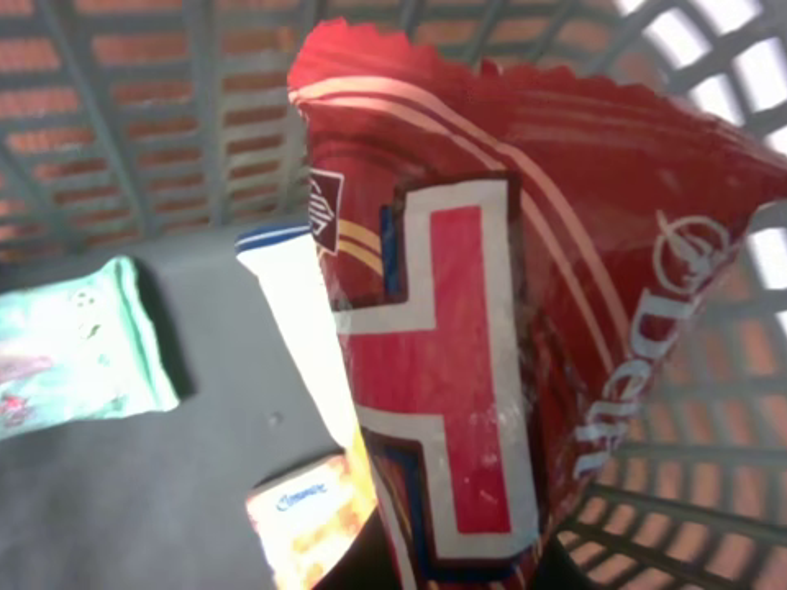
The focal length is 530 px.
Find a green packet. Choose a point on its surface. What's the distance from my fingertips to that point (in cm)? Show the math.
Where the fingertips would meet: at (442, 484), depth ≈ 9.5 cm
Green packet: at (41, 354), depth ≈ 25.0 cm
Ahead = object depth − fingertip depth = 25.0 − 9.5 = 15.5 cm
Right of the fingertips ≈ -19.2 cm
Down from the fingertips ≈ -0.6 cm
Distance = √(ahead² + right² + down²) = √(15.5² + (-19.2)² + (-0.6)²) = 24.7 cm
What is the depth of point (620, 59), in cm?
24.3
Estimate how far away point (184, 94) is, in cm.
19.6
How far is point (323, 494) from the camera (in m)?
0.28
